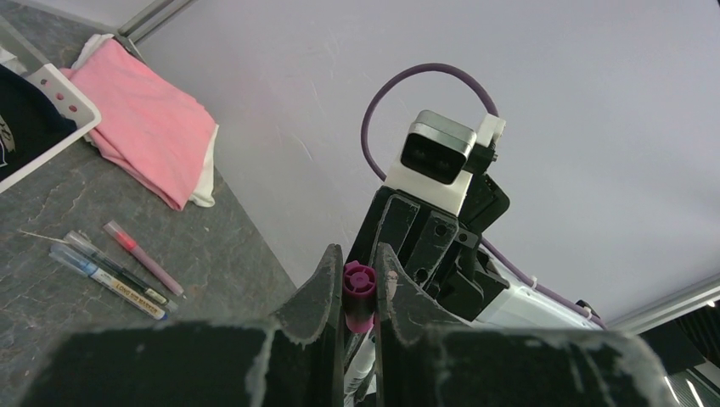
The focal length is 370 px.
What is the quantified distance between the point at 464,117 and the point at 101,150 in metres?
0.588

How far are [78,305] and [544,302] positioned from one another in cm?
47.2

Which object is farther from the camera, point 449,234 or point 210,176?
point 210,176

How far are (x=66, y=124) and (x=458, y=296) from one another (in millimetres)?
416

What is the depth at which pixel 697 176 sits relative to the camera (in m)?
0.692

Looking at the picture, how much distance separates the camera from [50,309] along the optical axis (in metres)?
0.321

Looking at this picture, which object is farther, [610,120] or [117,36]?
[610,120]

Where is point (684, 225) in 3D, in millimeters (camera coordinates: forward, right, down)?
(713, 627, 40)

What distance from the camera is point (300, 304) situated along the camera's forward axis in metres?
0.085

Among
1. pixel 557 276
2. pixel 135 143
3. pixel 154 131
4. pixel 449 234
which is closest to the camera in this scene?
pixel 449 234

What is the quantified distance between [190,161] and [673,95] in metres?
0.853

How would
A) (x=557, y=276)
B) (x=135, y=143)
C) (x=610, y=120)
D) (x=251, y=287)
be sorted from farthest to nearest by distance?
(x=557, y=276) → (x=610, y=120) → (x=251, y=287) → (x=135, y=143)

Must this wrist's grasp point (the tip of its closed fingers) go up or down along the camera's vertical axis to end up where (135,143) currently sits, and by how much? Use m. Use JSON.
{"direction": "up", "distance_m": 0.101}

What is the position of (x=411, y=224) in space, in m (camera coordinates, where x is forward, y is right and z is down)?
(0.247, 0.031, 0.013)

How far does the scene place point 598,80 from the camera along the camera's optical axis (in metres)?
0.667

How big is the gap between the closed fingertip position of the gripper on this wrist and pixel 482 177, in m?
0.201

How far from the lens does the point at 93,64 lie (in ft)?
1.637

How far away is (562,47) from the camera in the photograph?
66.0 centimetres

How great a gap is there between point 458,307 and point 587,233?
520 millimetres

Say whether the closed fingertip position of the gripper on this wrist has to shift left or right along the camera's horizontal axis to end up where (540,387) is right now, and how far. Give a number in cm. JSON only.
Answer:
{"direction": "right", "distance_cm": 1.7}

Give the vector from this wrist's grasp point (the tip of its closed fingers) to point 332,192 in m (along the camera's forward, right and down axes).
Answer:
(0.606, -0.067, -0.045)

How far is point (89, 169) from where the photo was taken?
0.437 metres

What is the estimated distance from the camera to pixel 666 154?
0.687 metres

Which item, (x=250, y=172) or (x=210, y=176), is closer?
(x=210, y=176)

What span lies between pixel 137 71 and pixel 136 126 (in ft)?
0.442

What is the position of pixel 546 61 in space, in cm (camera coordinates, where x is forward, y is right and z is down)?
(66.8, 33.1, -26.3)

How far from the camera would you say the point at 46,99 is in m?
0.342
